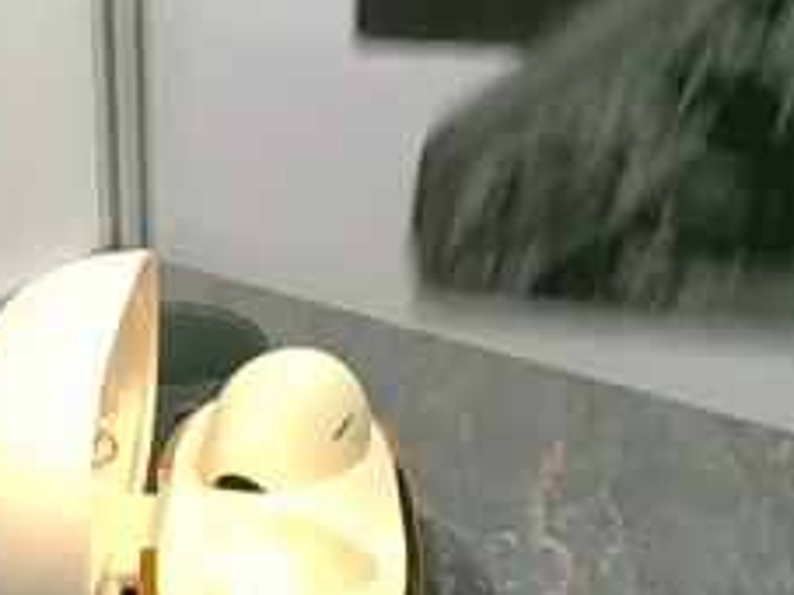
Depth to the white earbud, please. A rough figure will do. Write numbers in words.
Thirteen centimetres
